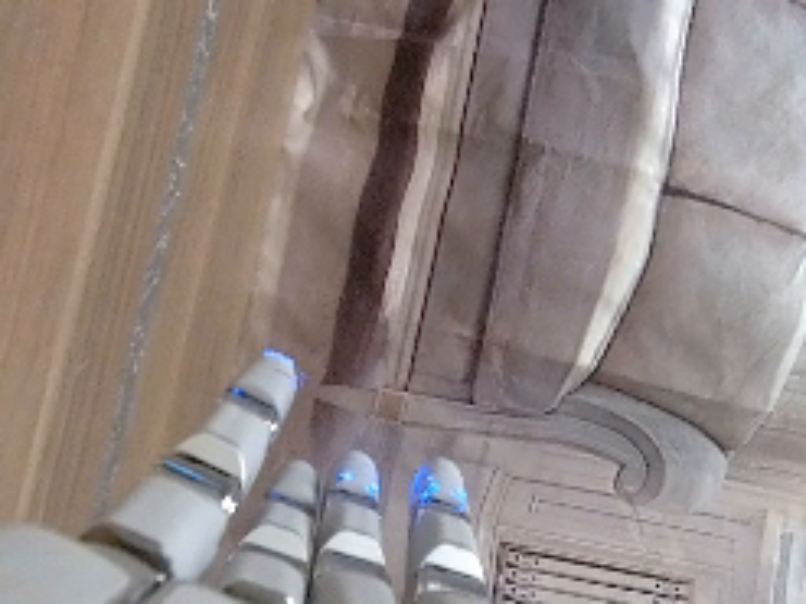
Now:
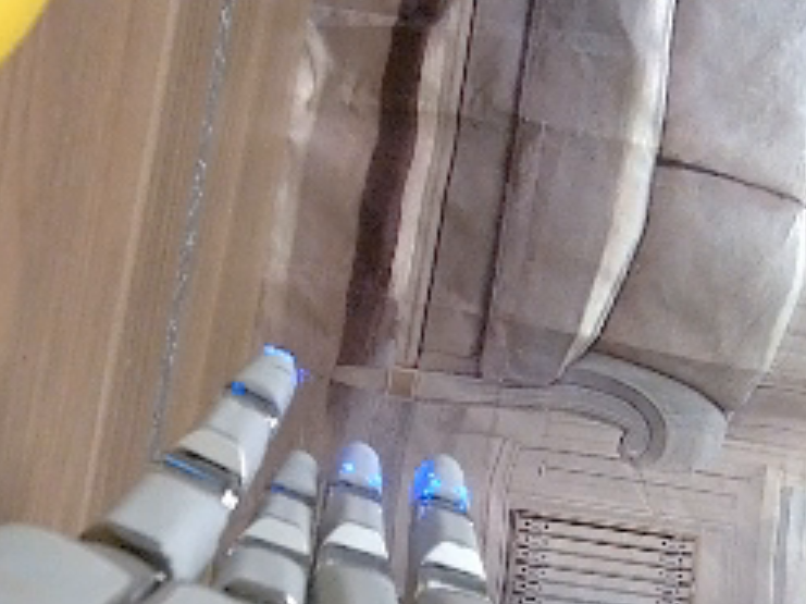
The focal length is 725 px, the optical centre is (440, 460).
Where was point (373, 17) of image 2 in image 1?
[377, 30]
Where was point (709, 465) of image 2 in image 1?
[708, 506]
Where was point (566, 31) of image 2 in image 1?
[575, 53]
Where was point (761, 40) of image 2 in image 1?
[774, 73]
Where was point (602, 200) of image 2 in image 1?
[605, 227]
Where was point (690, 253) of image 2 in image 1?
[694, 285]
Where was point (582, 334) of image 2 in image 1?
[580, 364]
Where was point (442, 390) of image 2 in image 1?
[431, 415]
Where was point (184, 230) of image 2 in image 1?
[155, 231]
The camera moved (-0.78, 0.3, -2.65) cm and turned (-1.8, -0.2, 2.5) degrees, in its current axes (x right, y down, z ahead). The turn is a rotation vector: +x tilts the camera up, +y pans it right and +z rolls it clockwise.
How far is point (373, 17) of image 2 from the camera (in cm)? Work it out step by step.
In image 1: (377, 30)
Lens distortion: small, but non-square pixels can throw off triangulation
Estimated depth ≈ 61.3 cm
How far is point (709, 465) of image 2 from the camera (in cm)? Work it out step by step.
In image 1: (708, 506)
Lens distortion: small
With the camera's turn undone = (708, 506) rotated by (1.8, 0.2, -2.5) degrees = (712, 471)
Parallax in y = 471 - 465 = 6 px, too small to triangulate
Estimated depth ≈ 68.7 cm
